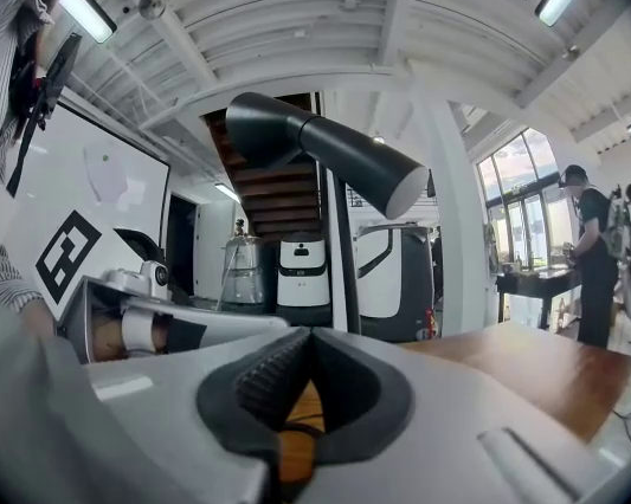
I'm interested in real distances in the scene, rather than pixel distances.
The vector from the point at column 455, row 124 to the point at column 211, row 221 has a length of 399 centimetres.
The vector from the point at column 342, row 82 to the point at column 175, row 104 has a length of 173 centimetres.
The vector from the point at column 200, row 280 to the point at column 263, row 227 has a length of 176 centimetres.
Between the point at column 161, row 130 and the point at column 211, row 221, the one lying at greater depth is the point at column 211, row 221.
